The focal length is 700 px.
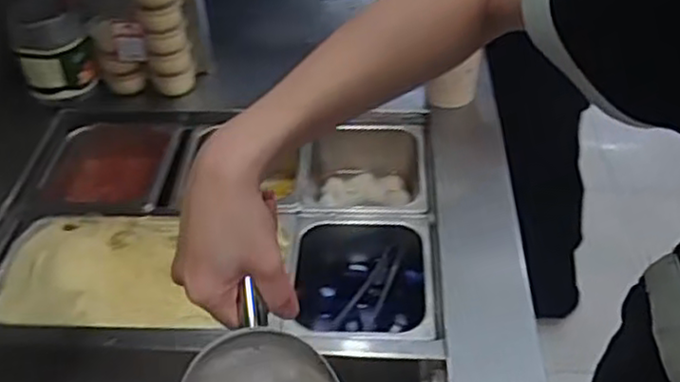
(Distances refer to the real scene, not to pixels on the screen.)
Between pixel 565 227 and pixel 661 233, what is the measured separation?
0.229 meters

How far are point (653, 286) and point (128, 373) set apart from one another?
565 mm

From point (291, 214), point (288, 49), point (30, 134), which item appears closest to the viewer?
point (291, 214)

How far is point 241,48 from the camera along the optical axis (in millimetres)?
1023

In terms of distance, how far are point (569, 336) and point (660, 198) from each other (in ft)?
1.220

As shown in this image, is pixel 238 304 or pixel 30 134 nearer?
pixel 238 304

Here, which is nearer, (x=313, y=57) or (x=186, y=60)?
(x=313, y=57)

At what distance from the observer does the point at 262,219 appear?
396 mm

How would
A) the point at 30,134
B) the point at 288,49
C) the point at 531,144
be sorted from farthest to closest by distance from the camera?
the point at 531,144 → the point at 288,49 → the point at 30,134

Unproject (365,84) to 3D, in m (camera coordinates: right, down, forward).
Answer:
(0.015, -0.063, 0.412)

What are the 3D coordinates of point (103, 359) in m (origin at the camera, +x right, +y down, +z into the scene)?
(-0.231, 0.165, 0.686)

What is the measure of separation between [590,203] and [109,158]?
41.44 inches

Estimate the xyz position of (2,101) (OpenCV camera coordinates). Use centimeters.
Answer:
(-44.2, -11.7, 91.8)

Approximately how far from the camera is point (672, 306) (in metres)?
0.282

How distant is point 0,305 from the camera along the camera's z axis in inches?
28.52

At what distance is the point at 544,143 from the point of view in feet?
4.729

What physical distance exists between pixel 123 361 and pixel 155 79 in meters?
0.411

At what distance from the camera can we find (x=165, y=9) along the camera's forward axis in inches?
34.82

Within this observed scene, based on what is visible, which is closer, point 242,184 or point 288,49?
point 242,184

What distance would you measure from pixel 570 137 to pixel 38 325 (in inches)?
43.33

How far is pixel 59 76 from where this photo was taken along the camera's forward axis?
916 mm

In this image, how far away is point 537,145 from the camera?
144.0 centimetres

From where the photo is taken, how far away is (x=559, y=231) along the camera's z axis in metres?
1.515
